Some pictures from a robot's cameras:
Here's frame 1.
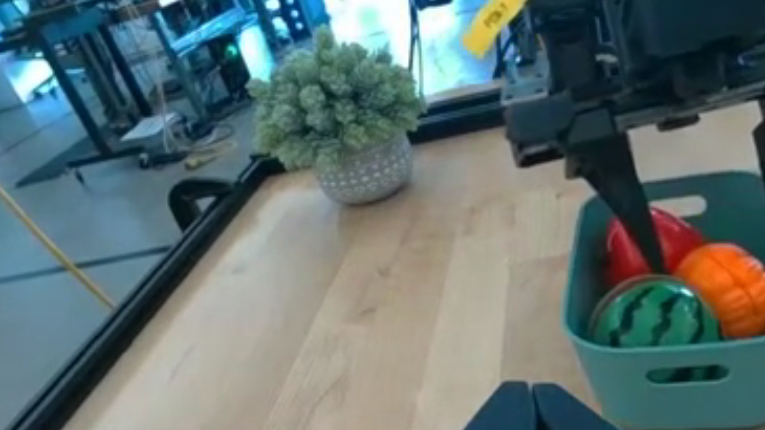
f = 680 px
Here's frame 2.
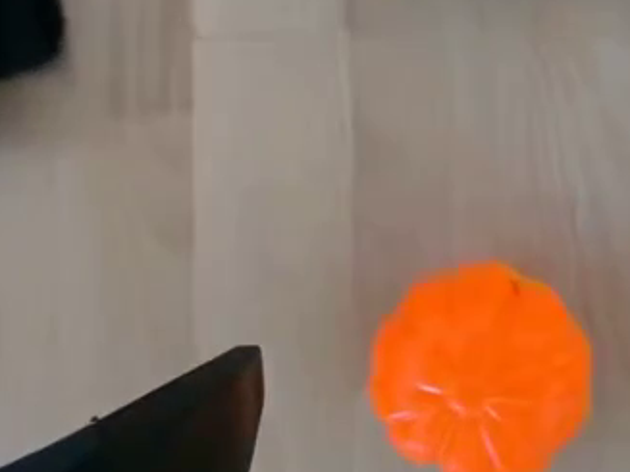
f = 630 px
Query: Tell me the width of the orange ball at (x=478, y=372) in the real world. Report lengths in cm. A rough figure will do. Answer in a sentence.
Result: The physical width of the orange ball at (x=478, y=372) comes out to 5 centimeters.
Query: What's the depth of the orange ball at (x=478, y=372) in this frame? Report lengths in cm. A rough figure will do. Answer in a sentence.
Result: The orange ball at (x=478, y=372) lies at roughly 13 centimeters from the camera.
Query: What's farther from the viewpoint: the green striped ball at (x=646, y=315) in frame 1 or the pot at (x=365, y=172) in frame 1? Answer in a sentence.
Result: For the green striped ball at (x=646, y=315) in frame 1 versus the pot at (x=365, y=172) in frame 1, the deeper object is the pot.
